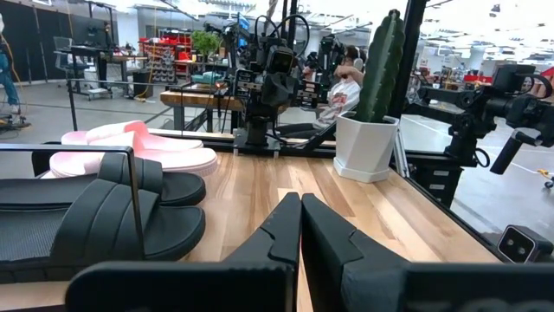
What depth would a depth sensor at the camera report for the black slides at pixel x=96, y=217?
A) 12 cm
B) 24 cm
B
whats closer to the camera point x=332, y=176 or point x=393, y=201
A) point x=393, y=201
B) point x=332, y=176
A
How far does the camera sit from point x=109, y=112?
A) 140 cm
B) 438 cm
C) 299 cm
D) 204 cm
B
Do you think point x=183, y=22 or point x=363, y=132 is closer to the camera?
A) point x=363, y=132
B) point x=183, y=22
A
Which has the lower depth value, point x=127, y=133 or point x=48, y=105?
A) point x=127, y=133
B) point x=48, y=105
A
